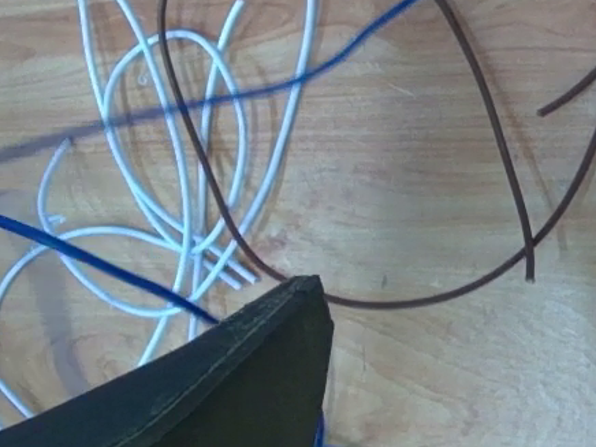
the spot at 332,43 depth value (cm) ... 22.0
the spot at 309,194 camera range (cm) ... 22.9
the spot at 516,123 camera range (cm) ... 19.4
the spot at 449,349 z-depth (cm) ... 21.1
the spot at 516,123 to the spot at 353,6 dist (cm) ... 5.1
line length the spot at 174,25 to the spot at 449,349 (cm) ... 11.4
